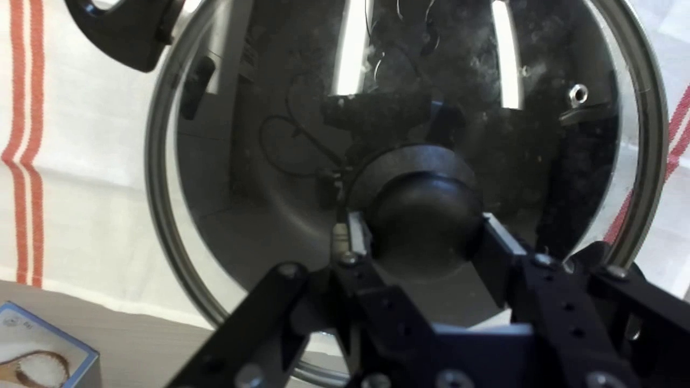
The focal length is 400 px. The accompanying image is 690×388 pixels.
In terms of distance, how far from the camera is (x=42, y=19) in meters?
0.300

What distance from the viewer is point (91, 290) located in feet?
1.274

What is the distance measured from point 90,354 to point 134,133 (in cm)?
24.8

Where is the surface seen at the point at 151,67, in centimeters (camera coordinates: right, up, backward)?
(-10.7, 7.0, -21.8)

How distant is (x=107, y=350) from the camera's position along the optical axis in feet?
1.360

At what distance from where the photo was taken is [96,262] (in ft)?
1.236

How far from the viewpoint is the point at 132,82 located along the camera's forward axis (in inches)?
12.41

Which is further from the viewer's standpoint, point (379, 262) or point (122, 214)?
point (122, 214)

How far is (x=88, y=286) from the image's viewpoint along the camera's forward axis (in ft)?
1.270

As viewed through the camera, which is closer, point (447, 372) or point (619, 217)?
point (447, 372)

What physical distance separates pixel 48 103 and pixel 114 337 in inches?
9.32

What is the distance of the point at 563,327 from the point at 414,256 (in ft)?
0.233

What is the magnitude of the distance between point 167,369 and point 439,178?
400mm

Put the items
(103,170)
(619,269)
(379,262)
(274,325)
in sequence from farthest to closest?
(103,170) → (379,262) → (619,269) → (274,325)

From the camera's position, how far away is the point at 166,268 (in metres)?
0.377

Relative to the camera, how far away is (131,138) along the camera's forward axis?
332mm

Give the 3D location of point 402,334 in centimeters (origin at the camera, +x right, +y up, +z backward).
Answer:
(1.3, -3.1, -8.7)

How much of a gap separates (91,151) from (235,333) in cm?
31.7

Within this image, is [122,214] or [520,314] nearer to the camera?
[520,314]

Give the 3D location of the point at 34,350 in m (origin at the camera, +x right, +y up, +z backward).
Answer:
(-0.303, -0.152, -0.386)

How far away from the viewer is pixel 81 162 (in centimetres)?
34.1

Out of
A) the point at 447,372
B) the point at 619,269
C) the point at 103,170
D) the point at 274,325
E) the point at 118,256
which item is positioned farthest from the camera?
the point at 118,256
